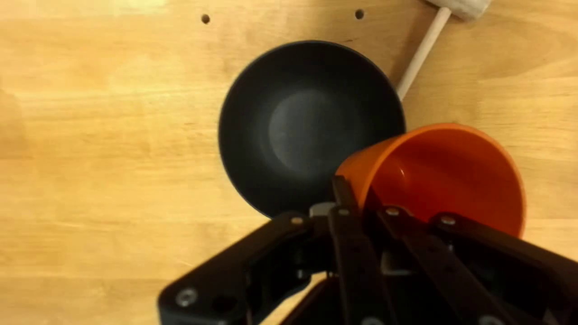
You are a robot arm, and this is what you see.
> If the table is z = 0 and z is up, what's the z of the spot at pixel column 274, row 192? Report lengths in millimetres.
37 mm
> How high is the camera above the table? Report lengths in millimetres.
369 mm
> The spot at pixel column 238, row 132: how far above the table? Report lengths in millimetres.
43 mm
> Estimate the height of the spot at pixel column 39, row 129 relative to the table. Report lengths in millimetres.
0 mm
